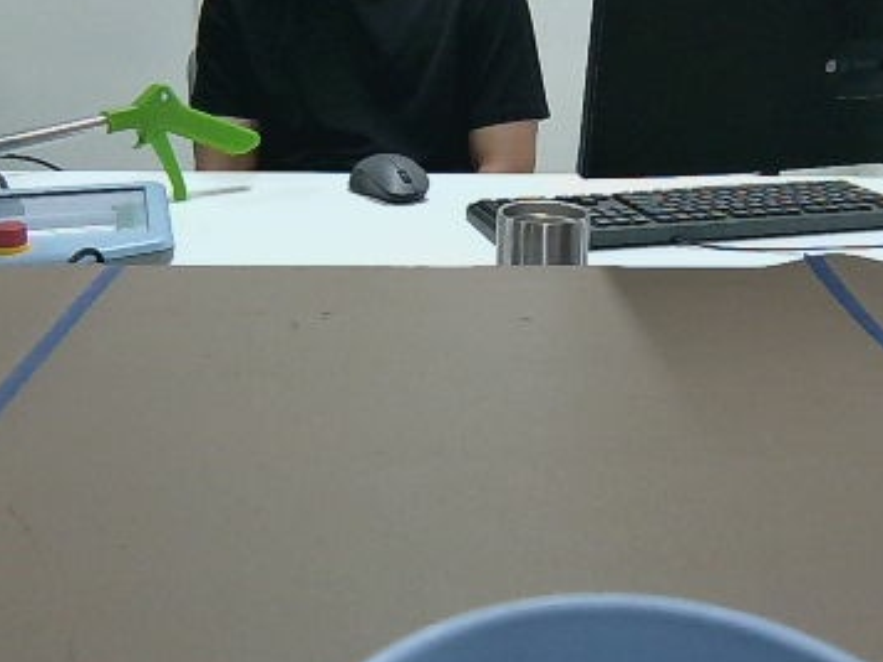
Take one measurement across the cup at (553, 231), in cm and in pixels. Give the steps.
Real size: about 5.6 cm
Edge pixels: (497, 231), (589, 231)
Size in the image = 589 - 497 = 92 px
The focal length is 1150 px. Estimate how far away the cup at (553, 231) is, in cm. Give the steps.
Distance from the camera = focal length * real size / size in the image = 1150 * 5.6 / 92 = 70.0 cm
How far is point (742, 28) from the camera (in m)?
0.730
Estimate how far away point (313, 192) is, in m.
1.236
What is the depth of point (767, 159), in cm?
77.5
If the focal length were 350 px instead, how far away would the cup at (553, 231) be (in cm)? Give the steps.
Distance from the camera = focal length * real size / size in the image = 350 * 5.6 / 92 = 21.3 cm
